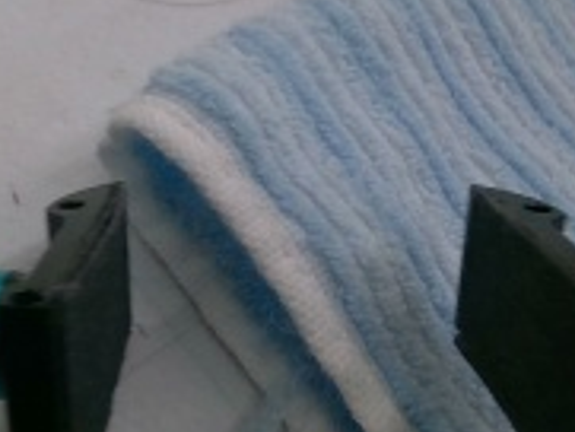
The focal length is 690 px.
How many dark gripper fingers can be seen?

There are two dark gripper fingers, one on each side.

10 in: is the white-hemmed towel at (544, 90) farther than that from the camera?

no

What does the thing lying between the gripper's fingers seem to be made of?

Soft, fuzzy fabric

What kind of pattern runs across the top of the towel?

Blue ribbed stripes

